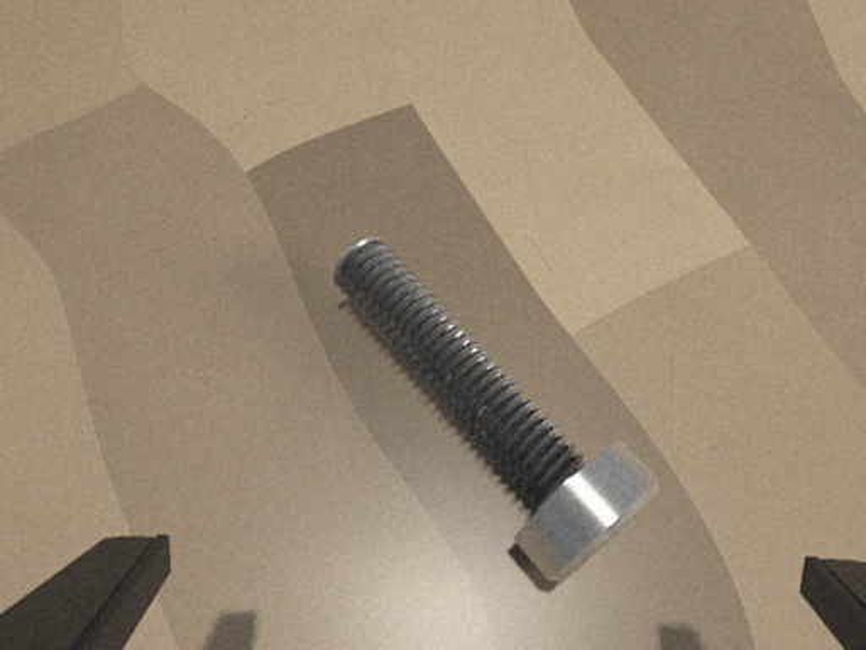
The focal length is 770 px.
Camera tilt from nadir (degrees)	25 degrees
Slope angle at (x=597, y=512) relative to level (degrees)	10 degrees
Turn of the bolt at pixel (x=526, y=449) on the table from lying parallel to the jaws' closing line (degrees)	48 degrees
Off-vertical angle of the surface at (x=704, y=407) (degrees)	90 degrees
